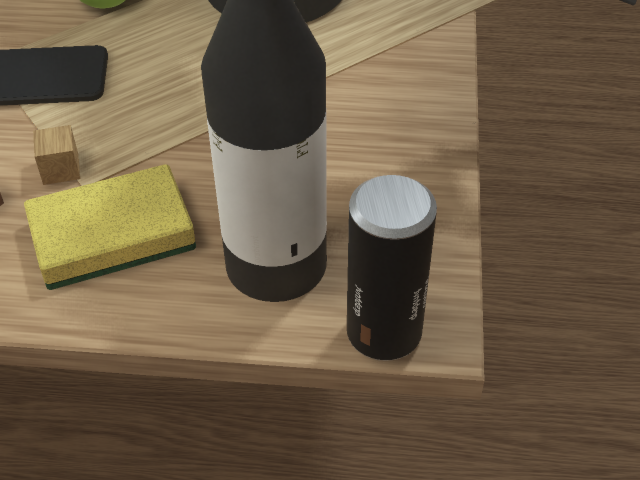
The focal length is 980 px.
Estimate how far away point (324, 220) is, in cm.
68.3
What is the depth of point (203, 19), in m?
0.933
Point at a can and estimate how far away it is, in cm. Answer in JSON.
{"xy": [388, 265], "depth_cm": 59.3}
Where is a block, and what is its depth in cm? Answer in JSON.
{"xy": [56, 154], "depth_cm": 76.6}
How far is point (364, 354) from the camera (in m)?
0.670
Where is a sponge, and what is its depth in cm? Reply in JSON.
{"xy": [109, 226], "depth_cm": 72.3}
